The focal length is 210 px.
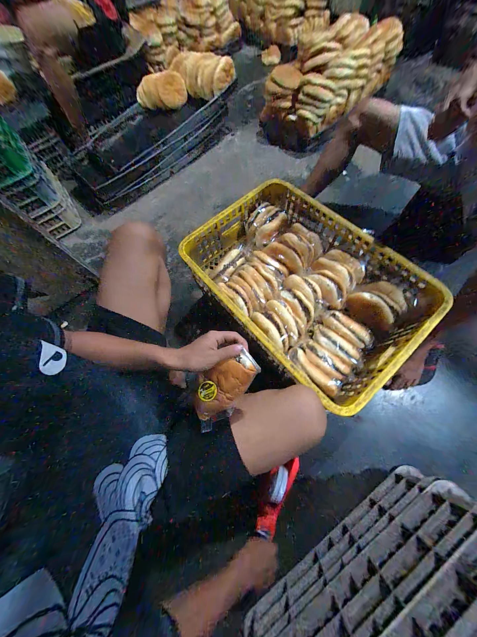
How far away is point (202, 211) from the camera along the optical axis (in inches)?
41.60

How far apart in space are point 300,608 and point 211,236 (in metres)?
0.97

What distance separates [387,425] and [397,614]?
438 millimetres

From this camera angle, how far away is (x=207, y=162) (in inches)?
31.53

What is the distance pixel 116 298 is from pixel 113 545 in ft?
1.38

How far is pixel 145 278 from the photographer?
49.6 centimetres

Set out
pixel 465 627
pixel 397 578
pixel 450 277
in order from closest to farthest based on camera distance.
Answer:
pixel 465 627, pixel 397 578, pixel 450 277

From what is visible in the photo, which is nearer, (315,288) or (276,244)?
(315,288)

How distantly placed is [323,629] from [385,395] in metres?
0.57

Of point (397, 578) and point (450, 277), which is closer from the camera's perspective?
point (397, 578)

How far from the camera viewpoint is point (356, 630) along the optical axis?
356 millimetres

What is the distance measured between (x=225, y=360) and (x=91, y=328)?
0.851 feet

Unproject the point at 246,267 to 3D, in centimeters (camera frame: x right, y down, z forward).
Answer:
(2.7, -16.4, 66.7)

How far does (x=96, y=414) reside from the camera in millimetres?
296

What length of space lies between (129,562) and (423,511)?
599mm

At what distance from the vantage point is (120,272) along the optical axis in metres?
0.47

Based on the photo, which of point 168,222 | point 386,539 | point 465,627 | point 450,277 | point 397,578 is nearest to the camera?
point 465,627

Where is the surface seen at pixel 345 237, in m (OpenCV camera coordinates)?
(0.331, -0.250, 0.639)

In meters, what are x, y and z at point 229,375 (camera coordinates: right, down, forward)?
(-0.014, 0.090, 0.327)

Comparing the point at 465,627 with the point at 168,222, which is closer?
the point at 465,627

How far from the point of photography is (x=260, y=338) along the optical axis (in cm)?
51.2

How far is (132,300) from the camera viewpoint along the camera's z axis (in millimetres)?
503

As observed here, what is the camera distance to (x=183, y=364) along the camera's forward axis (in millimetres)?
333
